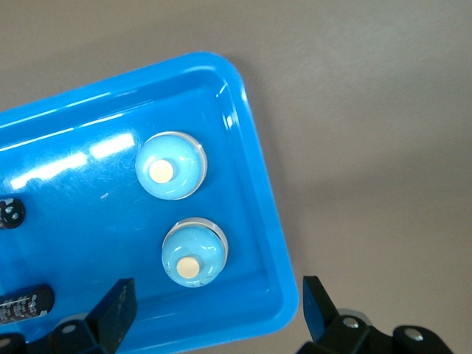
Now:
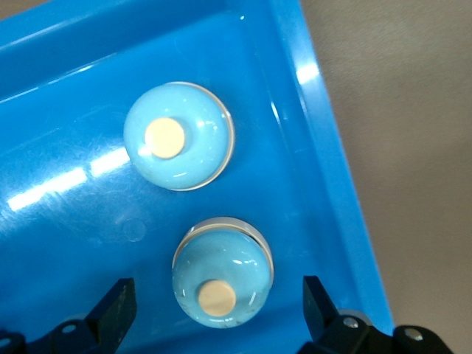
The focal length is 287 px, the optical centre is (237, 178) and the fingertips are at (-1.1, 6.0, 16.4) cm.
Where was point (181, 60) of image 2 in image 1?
[174, 115]
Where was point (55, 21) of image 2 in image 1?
[104, 92]
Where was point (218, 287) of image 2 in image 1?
[189, 261]
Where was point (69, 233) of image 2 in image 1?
[93, 221]
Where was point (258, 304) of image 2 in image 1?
[214, 273]
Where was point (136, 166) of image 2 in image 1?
[141, 184]
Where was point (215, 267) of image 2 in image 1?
[188, 249]
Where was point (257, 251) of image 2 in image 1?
[216, 241]
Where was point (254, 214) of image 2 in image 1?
[218, 217]
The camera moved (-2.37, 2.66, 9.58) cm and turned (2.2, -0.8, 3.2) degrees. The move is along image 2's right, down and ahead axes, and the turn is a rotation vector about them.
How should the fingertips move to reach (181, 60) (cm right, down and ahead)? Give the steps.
Same point in image 1: (174, 115)
Lens distortion: small
Without the rotation = (174, 115) rotated by (-2.2, 0.8, -3.2) degrees = (176, 130)
Shift in y = 130 - 60 = 70 px
Pixels from centre = 130 - 178 = -48 px
Depth = (focal length * move down - pixels from centre * move ahead) / shift = (287 * 2.66 - (-48) * 9.58) / 70 = (763.42 - (-459.84)) / 70 = 1223.26 / 70 = 17.5 cm
Right of the camera = (x - centre x) * depth / focal length = (181 - 237) * 17.5 / 287 = -3.4 cm
Down from the camera = (y - centre y) * depth / focal length = (60 - 178) * 17.5 / 287 = -7.2 cm
Offset = (right, down, depth) - fingertips = (-3.4, -7.2, 17.5) - (-1.1, 6.0, 16.4) = (-2.3, -13.2, 1.1) cm
If I closed now, would that point be between the fingertips? no
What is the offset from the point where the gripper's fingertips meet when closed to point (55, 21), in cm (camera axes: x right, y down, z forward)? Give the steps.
Same point in image 1: (104, 92)
Lens distortion: small
Without the rotation = (104, 92) rotated by (-2.2, 0.8, -3.2) degrees = (106, 112)
Shift in y = 112 - 21 = 91 px
Pixels from centre = 112 - 178 = -66 px
Depth = (focal length * move down - pixels from centre * move ahead) / shift = (287 * 2.66 - (-66) * 9.58) / 91 = (763.42 - (-632.28)) / 91 = 1395.7 / 91 = 15.3 cm
Right of the camera ~ -9.8 cm
Down from the camera ~ -8.5 cm
Offset = (right, down, depth) - fingertips = (-9.8, -8.5, 15.3) - (-1.1, 6.0, 16.4) = (-8.7, -14.5, -1.1) cm
If I closed now, would that point be between the fingertips? no
